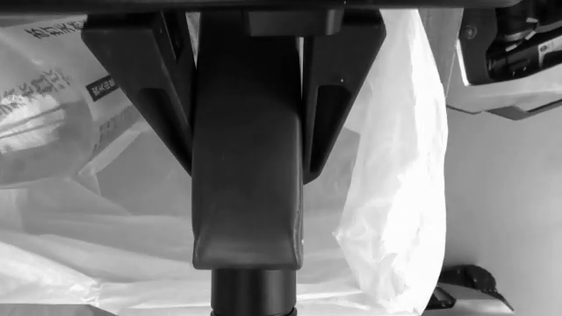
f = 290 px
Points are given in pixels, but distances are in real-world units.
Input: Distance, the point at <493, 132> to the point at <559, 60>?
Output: 294 mm.
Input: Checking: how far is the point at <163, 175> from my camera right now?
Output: 299 mm.
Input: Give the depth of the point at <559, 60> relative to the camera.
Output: 686 mm.
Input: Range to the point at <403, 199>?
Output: 153 mm.
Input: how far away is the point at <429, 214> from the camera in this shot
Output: 174 mm.
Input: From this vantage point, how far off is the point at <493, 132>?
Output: 935 mm.
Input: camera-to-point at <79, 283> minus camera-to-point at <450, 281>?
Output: -1006 mm.
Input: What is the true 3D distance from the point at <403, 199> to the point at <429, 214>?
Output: 35 mm.
